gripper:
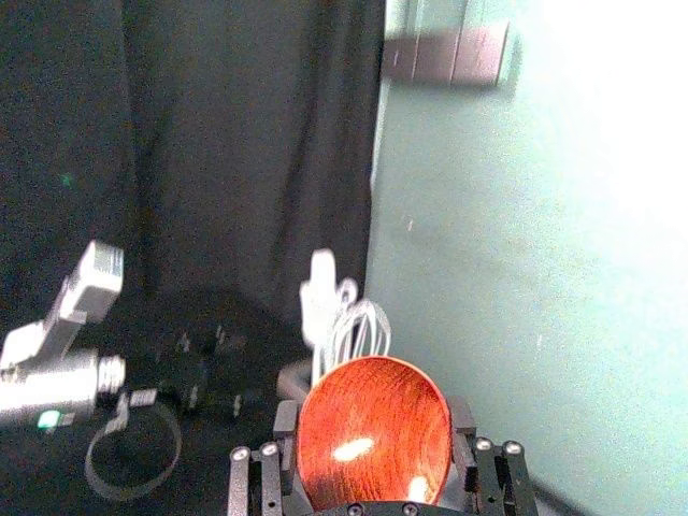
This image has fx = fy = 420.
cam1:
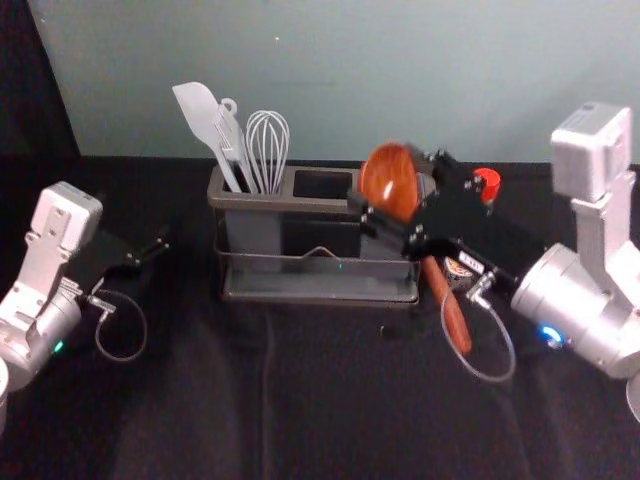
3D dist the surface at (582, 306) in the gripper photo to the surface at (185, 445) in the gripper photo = 64 centimeters
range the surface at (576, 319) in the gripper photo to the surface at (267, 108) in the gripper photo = 69 centimeters
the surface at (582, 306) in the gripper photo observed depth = 71 centimeters
